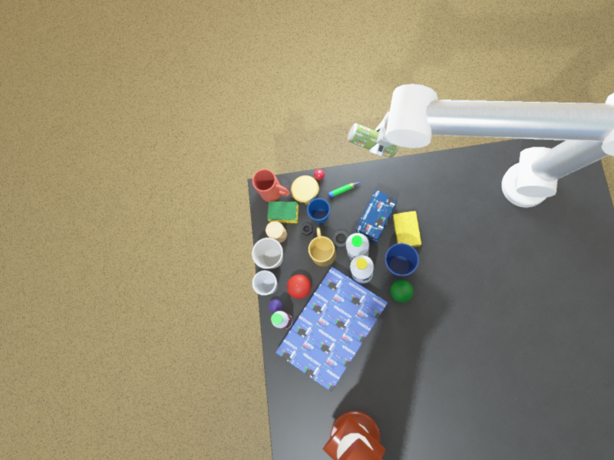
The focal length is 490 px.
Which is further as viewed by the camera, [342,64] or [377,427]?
[342,64]

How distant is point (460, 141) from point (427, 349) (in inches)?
44.56

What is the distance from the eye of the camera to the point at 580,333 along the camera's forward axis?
1.355 metres

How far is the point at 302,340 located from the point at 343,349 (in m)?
0.119

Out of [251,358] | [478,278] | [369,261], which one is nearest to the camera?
[369,261]

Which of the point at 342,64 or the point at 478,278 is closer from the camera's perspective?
the point at 478,278

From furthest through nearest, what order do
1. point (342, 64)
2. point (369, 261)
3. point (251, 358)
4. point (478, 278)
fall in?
1. point (342, 64)
2. point (251, 358)
3. point (478, 278)
4. point (369, 261)

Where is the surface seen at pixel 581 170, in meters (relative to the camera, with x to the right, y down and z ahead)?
(0.807, -0.175, 1.454)

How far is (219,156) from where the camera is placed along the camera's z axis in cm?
231.1

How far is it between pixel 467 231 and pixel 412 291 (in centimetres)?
25.2

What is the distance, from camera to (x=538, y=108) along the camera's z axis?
1023 mm

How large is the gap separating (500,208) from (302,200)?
58.7cm

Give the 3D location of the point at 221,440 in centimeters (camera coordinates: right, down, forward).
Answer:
(-35.1, 86.3, 202.5)

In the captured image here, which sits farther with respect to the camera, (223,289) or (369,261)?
(223,289)

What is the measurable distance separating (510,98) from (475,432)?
150.3 centimetres

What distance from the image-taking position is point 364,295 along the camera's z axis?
1.397 metres

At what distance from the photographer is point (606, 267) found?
1.385 metres

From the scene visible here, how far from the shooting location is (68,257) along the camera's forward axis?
7.505ft

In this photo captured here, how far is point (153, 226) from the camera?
7.454 ft

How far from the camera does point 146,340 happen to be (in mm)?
2155

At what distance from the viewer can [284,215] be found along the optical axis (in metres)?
1.491

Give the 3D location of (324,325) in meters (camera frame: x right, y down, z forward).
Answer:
(0.049, 0.269, 1.392)

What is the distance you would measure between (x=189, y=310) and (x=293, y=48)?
4.374ft
